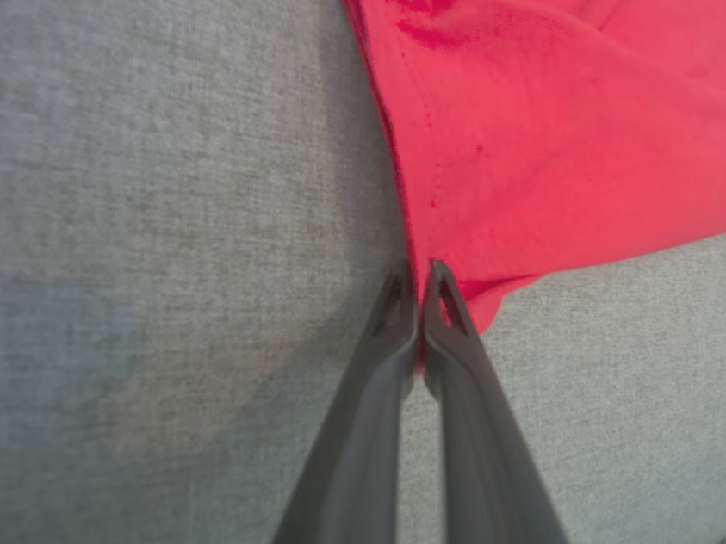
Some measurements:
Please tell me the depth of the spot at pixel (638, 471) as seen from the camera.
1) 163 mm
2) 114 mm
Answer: 1
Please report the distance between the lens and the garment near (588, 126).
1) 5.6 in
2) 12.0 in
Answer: 1
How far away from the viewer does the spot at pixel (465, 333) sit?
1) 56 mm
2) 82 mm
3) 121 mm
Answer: 2
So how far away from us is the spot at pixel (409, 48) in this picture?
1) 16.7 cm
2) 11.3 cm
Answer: 2
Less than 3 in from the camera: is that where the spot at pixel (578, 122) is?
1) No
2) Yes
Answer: 1
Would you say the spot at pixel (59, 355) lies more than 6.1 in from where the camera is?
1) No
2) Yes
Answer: 1
